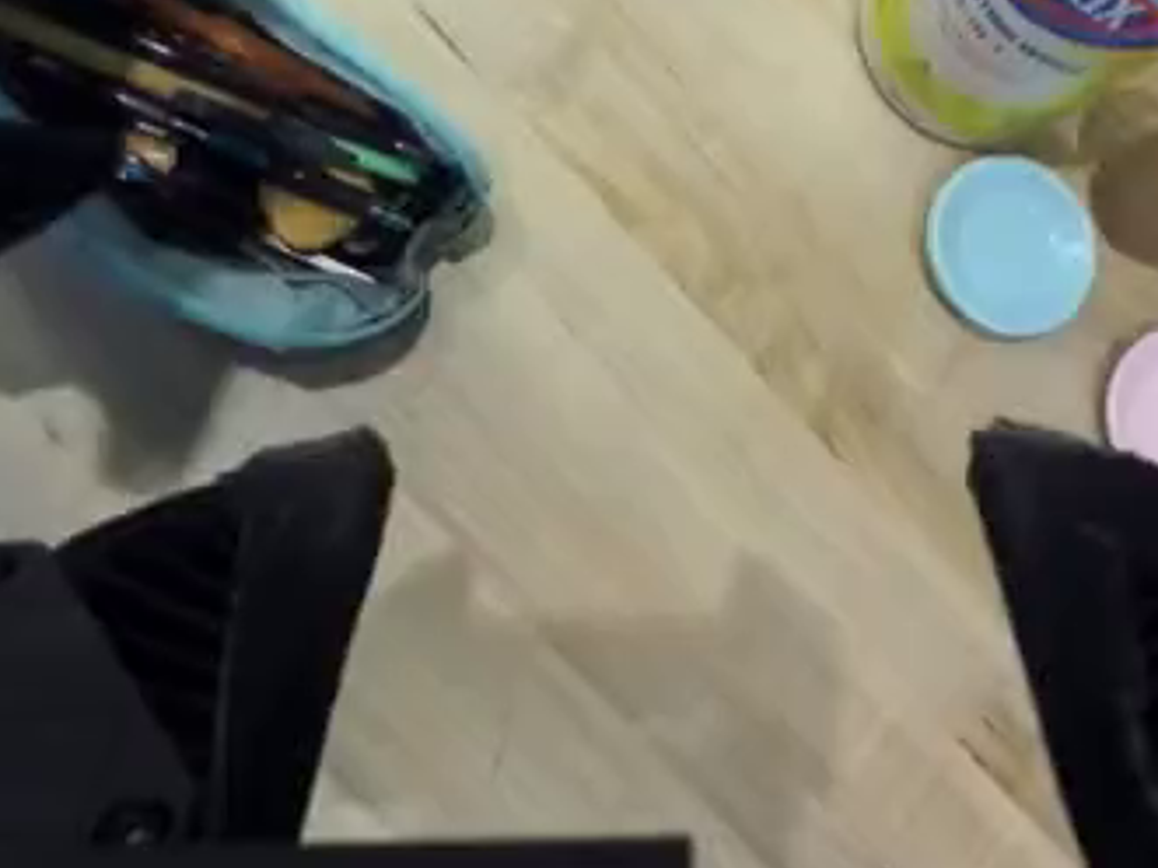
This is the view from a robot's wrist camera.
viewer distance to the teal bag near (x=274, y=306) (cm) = 42
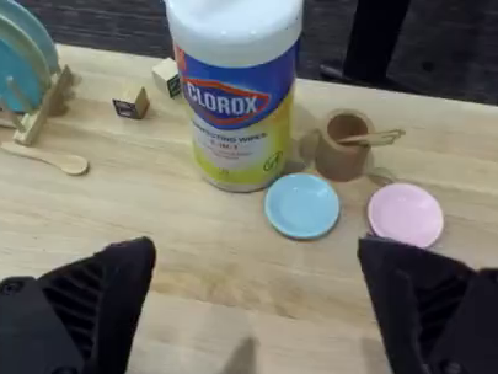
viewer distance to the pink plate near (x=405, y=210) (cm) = 49
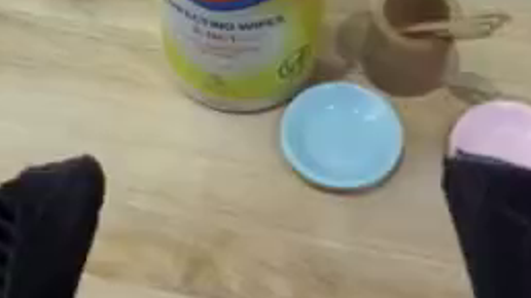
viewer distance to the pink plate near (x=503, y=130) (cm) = 50
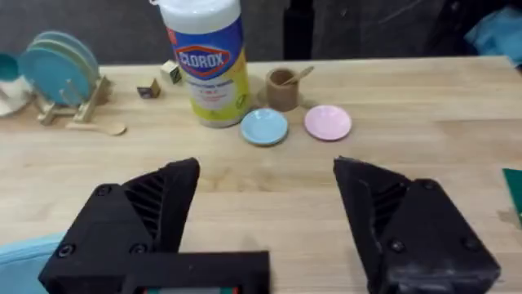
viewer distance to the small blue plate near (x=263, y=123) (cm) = 52
